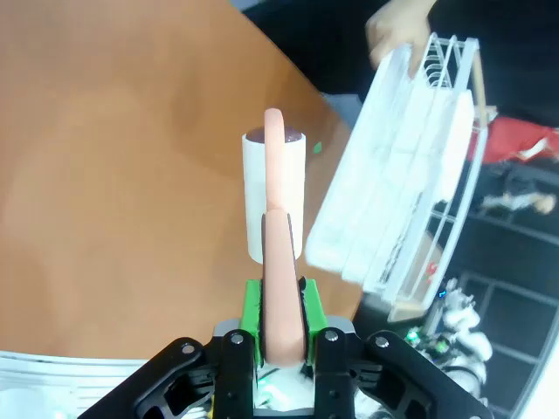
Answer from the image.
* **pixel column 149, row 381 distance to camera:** 8 cm.
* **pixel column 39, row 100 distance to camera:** 27 cm.
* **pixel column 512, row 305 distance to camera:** 355 cm.
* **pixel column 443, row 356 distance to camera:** 85 cm.
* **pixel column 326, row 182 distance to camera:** 74 cm.
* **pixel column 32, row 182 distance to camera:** 29 cm.
